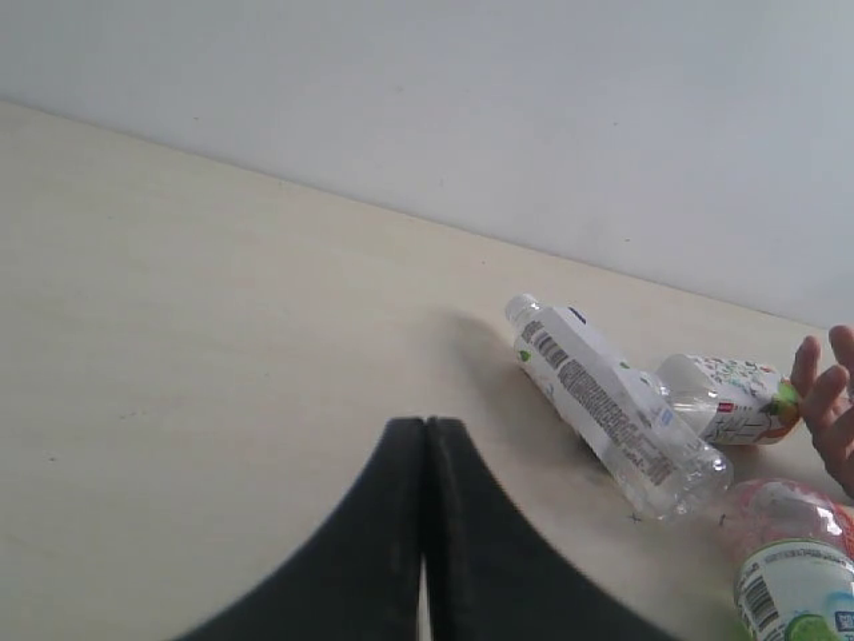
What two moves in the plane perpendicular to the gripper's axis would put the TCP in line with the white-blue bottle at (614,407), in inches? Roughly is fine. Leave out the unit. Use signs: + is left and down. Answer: -5, 6
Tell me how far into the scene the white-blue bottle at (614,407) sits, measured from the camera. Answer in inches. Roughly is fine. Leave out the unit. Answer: 17
